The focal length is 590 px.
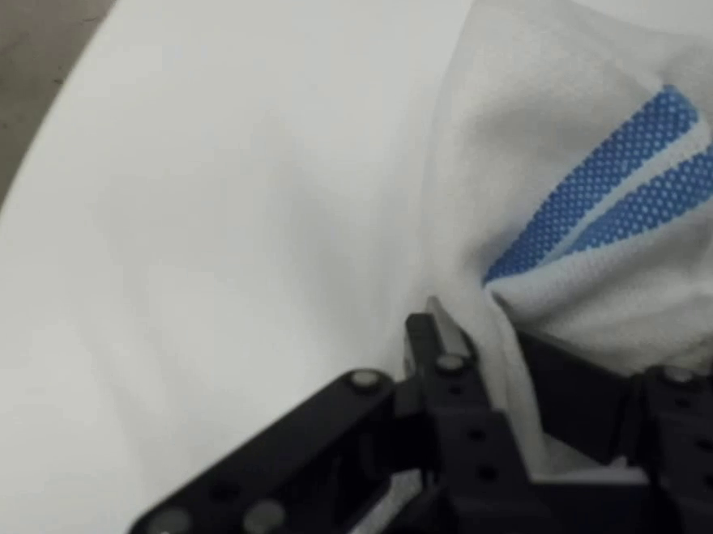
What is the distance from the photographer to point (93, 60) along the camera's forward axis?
0.755ft

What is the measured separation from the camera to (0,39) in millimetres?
1248

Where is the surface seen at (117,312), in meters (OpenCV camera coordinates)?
(-0.094, 0.018, 0.234)

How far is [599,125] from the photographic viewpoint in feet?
0.469

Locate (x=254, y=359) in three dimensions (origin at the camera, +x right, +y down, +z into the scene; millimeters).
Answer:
(-36, 33, 212)

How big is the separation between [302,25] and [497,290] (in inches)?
4.41

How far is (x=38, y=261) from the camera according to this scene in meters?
0.247

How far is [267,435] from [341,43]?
0.135 metres

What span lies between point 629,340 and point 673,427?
4.4cm

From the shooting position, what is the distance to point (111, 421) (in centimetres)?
24.0

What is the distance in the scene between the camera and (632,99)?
13.9 cm

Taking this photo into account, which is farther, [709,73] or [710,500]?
[709,73]

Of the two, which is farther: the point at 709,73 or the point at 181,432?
the point at 181,432

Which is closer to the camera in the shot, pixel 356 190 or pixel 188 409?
pixel 356 190

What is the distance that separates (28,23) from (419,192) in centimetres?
132.6

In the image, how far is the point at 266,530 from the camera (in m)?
0.085

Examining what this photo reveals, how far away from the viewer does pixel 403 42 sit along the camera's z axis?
0.607 feet
